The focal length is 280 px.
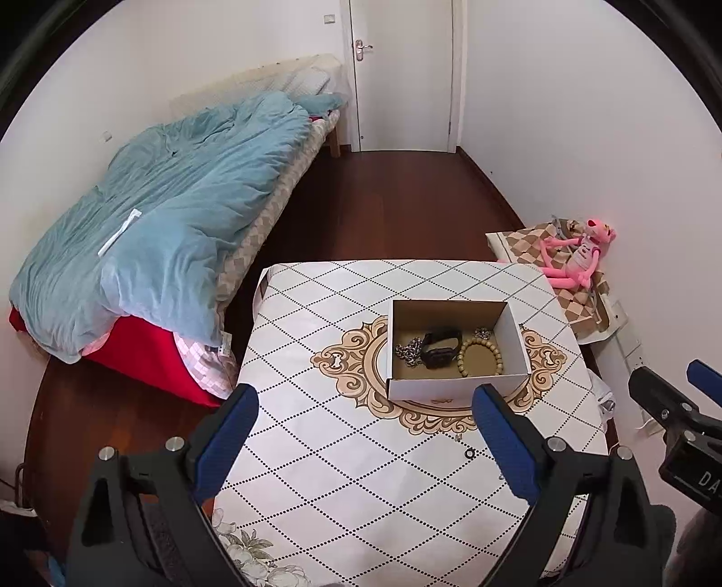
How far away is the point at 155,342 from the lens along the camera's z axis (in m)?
0.46

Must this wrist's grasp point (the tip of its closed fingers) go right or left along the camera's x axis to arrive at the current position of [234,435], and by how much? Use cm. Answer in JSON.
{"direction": "left", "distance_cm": 4.7}

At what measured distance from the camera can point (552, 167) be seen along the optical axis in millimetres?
884

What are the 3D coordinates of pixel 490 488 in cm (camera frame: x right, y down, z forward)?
(15.8, 22.6, 26.5)

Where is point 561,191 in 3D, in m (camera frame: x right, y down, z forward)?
(0.822, -0.479, 0.858)

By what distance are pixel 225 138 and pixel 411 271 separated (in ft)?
4.20

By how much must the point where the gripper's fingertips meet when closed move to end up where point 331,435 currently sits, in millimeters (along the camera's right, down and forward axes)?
(-40, 130, 199)

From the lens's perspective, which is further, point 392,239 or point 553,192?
point 392,239

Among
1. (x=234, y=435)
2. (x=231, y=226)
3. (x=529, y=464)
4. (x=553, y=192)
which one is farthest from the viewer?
(x=553, y=192)

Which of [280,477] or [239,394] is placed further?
[280,477]

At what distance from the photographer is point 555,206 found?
0.93 metres

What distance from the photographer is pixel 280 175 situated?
829mm

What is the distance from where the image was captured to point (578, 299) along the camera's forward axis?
725 mm

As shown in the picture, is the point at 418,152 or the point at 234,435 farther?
the point at 418,152

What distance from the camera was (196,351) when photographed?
46.1 centimetres

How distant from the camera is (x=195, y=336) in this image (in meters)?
0.42

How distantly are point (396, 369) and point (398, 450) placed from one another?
11.7cm

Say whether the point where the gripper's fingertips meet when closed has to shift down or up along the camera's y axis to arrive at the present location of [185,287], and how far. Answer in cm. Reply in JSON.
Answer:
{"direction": "up", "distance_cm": 6.8}

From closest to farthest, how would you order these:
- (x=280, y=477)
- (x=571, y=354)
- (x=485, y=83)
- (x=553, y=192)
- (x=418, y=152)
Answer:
(x=280, y=477) → (x=571, y=354) → (x=553, y=192) → (x=485, y=83) → (x=418, y=152)

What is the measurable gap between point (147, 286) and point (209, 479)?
17.54 inches

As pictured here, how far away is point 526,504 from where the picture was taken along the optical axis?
0.24m

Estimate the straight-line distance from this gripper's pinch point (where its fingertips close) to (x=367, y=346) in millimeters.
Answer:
286

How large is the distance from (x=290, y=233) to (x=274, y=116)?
63.9cm

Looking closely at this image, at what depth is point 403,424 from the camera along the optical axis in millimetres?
335

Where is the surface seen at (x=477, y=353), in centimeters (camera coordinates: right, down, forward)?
(17.3, 7.0, 39.2)

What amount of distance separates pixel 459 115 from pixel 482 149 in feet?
1.81

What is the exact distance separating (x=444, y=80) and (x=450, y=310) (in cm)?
227.3
